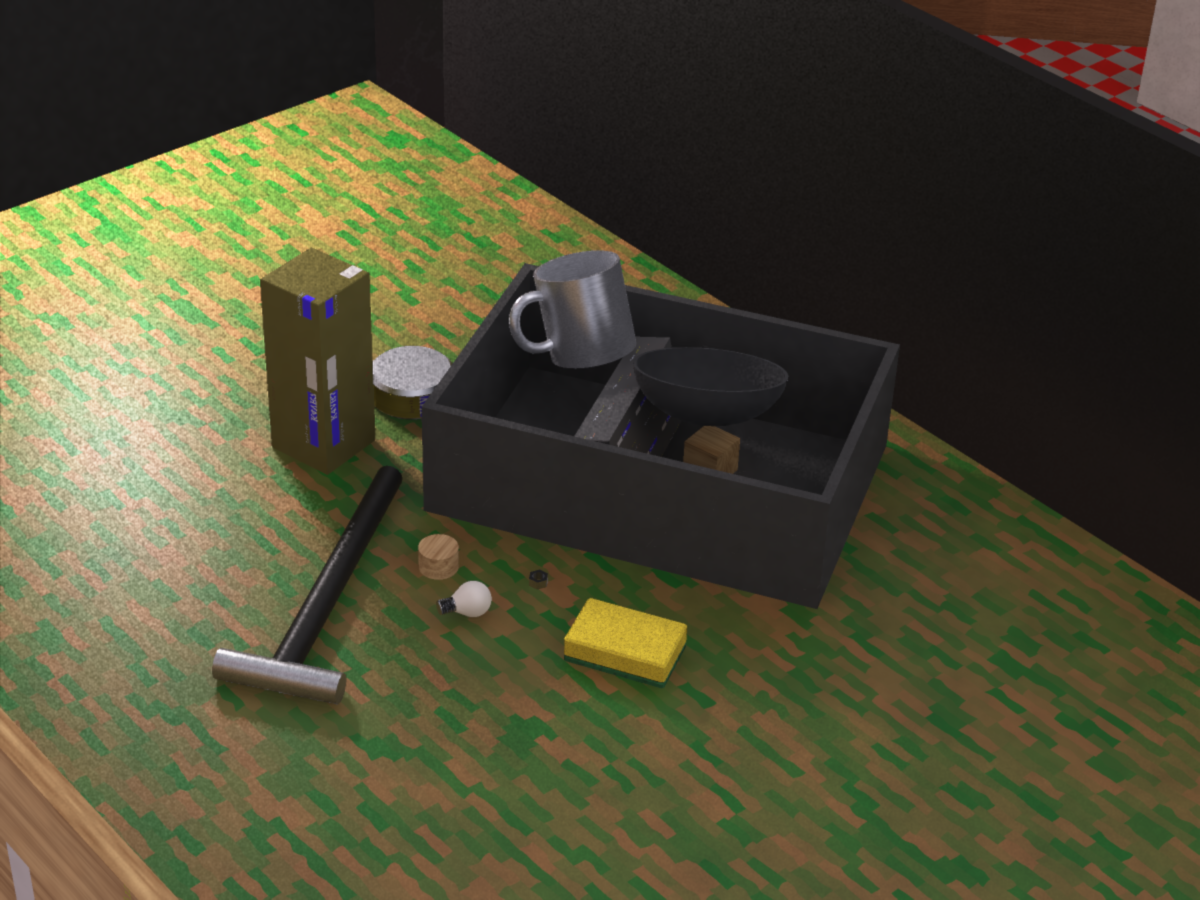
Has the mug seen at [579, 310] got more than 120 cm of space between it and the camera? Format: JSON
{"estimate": true}
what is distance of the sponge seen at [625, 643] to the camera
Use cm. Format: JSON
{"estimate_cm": 192}
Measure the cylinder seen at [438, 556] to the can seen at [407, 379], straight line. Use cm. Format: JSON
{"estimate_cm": 26}
